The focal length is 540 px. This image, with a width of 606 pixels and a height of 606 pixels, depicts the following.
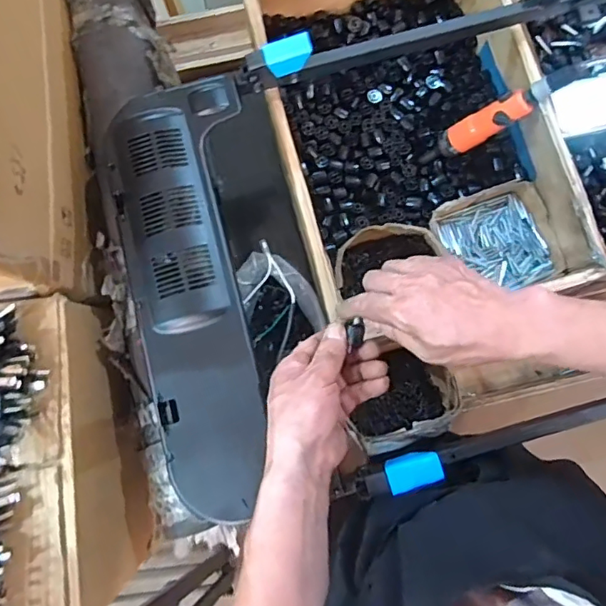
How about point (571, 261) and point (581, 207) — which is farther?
point (571, 261)

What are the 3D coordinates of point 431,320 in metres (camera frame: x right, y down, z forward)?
(0.109, 0.013, 0.456)

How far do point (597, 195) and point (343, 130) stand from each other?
1.300ft

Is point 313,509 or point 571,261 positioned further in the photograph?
point 571,261

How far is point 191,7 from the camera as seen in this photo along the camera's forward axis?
66.91 inches

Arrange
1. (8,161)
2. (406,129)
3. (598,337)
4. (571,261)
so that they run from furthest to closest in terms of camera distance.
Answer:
(406,129), (571,261), (8,161), (598,337)

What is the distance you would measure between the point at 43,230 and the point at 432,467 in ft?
1.49

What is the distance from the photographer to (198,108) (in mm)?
612

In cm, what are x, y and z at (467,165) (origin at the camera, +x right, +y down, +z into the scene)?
(24.4, -20.6, 76.7)

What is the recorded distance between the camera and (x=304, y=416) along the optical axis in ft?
1.56

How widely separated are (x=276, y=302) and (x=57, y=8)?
18.21 inches

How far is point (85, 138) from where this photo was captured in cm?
67.6

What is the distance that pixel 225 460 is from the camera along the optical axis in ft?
1.86

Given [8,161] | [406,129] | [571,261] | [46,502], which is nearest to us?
[8,161]

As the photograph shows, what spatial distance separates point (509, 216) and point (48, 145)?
2.033 ft

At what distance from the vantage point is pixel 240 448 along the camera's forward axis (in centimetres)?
56.7

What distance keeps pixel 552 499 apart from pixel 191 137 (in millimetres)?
498

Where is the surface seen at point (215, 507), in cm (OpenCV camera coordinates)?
(-8.6, 20.0, 55.7)

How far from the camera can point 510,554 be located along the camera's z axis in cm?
37.0

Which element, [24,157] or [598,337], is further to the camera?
[24,157]

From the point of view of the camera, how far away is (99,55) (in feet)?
2.16

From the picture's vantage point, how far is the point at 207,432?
571 millimetres

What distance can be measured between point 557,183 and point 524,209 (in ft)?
0.30
